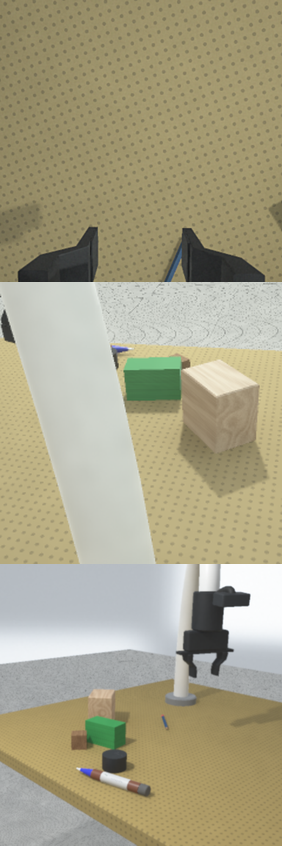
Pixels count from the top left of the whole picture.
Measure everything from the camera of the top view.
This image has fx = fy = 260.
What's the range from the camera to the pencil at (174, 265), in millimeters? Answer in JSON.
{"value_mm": 293}
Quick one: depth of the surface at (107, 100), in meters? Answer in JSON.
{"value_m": 0.281}
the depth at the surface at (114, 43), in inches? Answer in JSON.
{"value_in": 10.8}
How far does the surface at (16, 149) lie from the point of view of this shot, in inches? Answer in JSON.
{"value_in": 11.3}
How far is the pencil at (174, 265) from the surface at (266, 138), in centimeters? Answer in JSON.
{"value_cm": 17.2}
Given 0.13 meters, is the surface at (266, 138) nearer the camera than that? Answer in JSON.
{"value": false}
